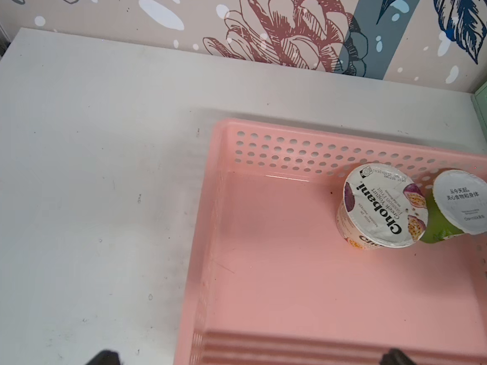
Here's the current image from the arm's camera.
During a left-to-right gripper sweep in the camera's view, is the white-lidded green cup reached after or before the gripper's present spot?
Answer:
After
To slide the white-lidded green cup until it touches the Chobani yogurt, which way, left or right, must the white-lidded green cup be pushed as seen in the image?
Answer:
Left
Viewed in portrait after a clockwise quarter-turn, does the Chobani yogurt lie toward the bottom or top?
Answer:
Bottom
